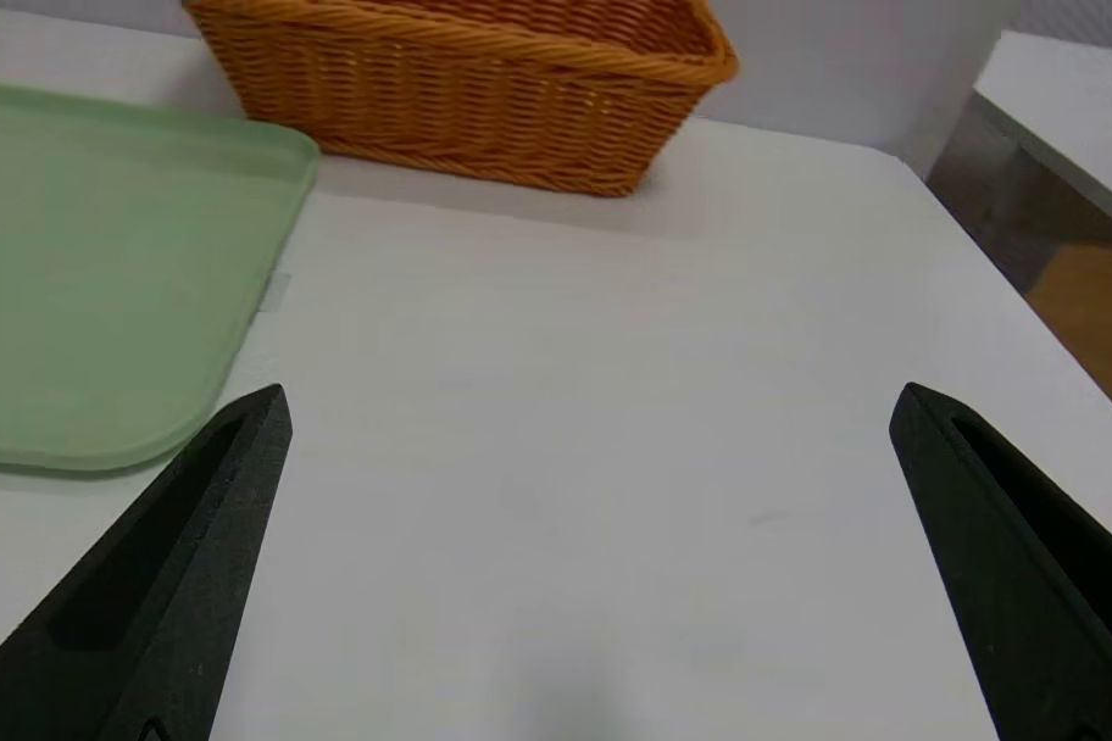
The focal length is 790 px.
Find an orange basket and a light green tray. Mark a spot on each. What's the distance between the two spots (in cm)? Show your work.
Orange basket: pixel (538, 93), depth ~ 40.2 cm
Light green tray: pixel (6, 241), depth ~ 33.5 cm
Gap across the image ~ 24.6 cm
Depth gap = 40.2 - 33.5 = 6.7 cm
Total distance = sqrt(gap across the image**2 + depth gap**2) = sqrt(24.6**2 + 6.7**2) = 25.5 cm
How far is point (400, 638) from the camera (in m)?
0.228
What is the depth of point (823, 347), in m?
0.377
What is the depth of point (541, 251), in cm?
40.3
